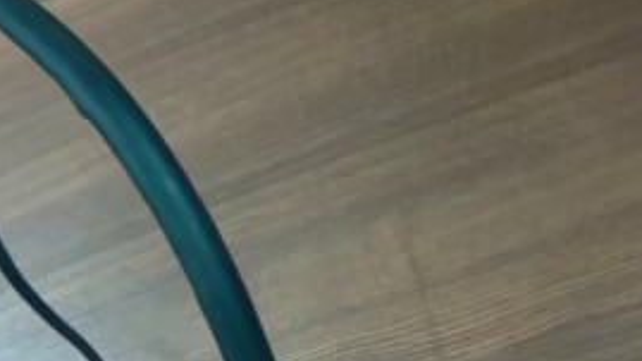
The depth of point column 29, row 77 is 60.0 cm.
Measured point to point, point column 63, row 273 and point column 289, row 139 are 18.2 cm apart.
Along the camera's viewing axis, point column 557, row 56 is 48.6 cm out.
The distance from the camera to point column 77, row 211 is 54.1 cm.
Relative to the camera, point column 63, row 273 is deeper than point column 566, row 300 by 9.5 cm.
In camera coordinates, point column 488, row 127 has a depth of 48.1 cm.
